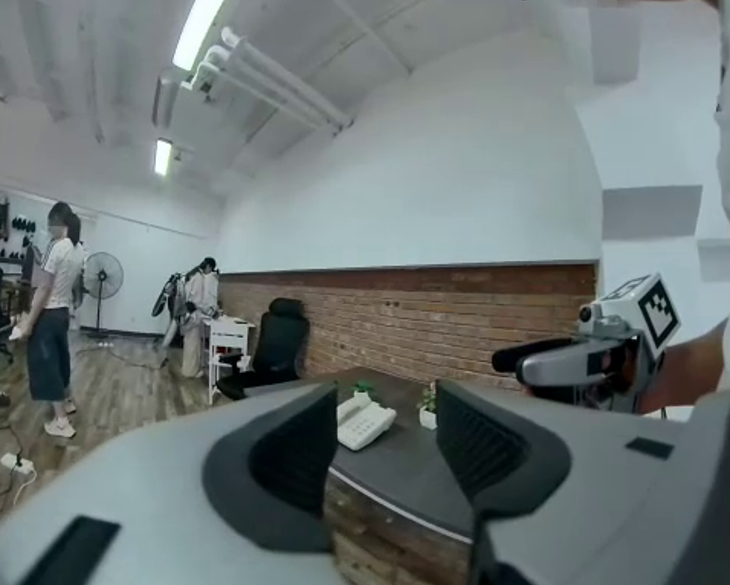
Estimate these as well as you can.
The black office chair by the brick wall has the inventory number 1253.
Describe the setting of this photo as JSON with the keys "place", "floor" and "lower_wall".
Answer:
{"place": "large indoor room", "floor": "wood-look planks", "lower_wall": "brick"}
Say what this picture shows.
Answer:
A wide-angle view past dark gripper jaws shows a white telephone and small potted plants on a dark table, with a second gripper at the right and people standing in the room behind.
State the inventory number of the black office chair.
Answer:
The black office chair's inventory number is 1253.
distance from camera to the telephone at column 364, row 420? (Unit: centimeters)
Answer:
72 centimeters.
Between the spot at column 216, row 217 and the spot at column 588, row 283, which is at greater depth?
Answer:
The spot at column 216, row 217.
